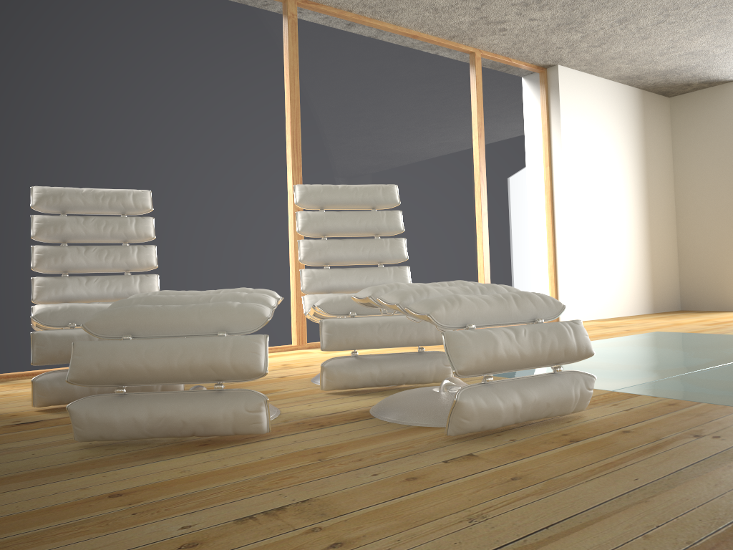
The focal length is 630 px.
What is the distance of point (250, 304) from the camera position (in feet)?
6.48

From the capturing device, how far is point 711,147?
22.8ft

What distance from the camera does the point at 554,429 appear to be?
6.03ft

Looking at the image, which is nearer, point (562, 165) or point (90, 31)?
point (90, 31)

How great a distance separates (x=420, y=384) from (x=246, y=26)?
2749 mm

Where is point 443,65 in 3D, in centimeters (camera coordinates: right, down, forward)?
(64, -159, 531)

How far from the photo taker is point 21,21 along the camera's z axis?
11.1 ft

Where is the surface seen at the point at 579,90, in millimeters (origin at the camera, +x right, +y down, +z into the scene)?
(2093, -1625, 6237)

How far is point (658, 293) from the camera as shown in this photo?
22.8 feet

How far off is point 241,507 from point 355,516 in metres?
0.24

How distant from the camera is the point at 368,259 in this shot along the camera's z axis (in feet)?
10.6

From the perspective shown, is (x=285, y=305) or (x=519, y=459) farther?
(x=285, y=305)

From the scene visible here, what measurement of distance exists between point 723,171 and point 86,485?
23.5 feet

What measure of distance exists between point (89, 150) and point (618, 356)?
3114 mm

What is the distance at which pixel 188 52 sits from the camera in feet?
13.0

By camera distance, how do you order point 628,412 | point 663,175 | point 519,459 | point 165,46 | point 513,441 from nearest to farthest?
point 519,459 → point 513,441 → point 628,412 → point 165,46 → point 663,175

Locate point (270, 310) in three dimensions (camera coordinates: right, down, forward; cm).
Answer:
(-31, 17, 202)

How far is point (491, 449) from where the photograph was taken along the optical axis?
1.65m

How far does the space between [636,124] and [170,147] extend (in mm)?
5147

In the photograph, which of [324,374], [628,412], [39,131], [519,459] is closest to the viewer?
[519,459]

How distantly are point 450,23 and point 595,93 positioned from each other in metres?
2.17

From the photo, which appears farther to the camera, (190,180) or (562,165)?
(562,165)

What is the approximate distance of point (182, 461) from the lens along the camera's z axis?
1629 millimetres
